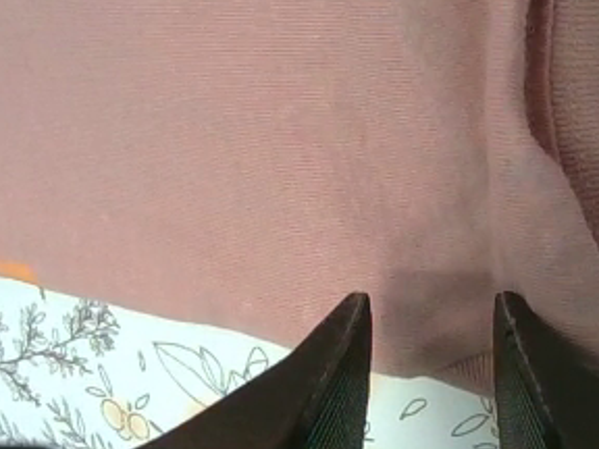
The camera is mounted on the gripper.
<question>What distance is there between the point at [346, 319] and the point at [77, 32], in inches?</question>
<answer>The distance is about 4.5 inches.</answer>
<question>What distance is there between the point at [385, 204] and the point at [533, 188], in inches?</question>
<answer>The distance is about 1.3 inches.</answer>
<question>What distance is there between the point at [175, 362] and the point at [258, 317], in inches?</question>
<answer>The distance is about 1.7 inches.</answer>
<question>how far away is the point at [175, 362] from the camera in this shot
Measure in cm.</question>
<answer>Close to 22.2 centimetres.</answer>
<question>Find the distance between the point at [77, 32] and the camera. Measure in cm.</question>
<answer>20.5 centimetres from the camera.</answer>
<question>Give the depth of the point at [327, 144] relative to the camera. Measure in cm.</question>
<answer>The point at [327, 144] sits about 16.4 centimetres away.</answer>
